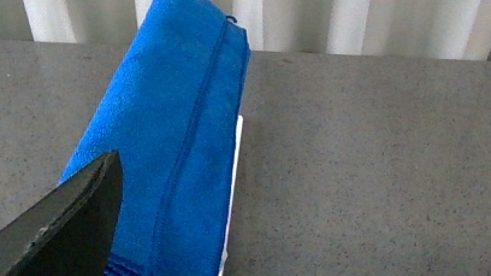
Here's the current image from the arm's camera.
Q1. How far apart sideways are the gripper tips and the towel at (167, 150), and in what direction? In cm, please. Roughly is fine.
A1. Looks like 8 cm to the left.

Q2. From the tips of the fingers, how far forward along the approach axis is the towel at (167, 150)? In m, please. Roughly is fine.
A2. About 0.17 m, forward only.

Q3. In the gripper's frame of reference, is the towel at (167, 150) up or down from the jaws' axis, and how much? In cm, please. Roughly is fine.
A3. Move 14 cm down.

